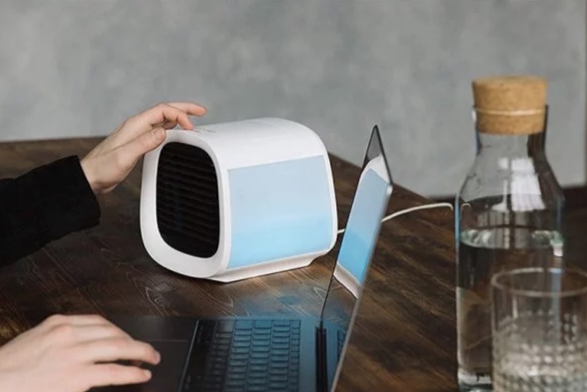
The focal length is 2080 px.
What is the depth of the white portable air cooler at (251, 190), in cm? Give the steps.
Edge pixels: (139, 200), (335, 200)
Actual span ~ 20.5 cm
Span in the image = 335 - 139 = 196 px
Depth = focal length * actual span / span in the image = 2080 * 20.5 / 196 = 217.6 cm
